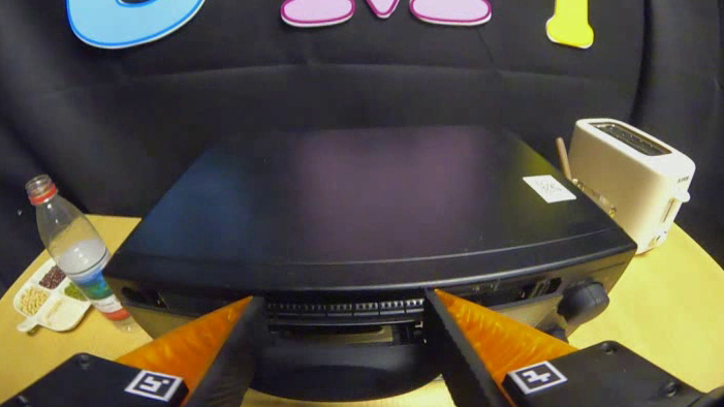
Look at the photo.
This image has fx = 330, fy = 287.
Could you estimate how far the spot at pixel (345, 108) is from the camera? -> Estimated at 53.6 cm.
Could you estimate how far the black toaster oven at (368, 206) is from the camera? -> Estimated at 21.8 cm.
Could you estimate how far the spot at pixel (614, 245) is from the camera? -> Estimated at 16.1 cm.
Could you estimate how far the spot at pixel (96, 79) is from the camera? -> Estimated at 41.6 cm.
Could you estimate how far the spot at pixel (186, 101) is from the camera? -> Estimated at 48.3 cm.
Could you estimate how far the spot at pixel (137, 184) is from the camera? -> Estimated at 56.5 cm.
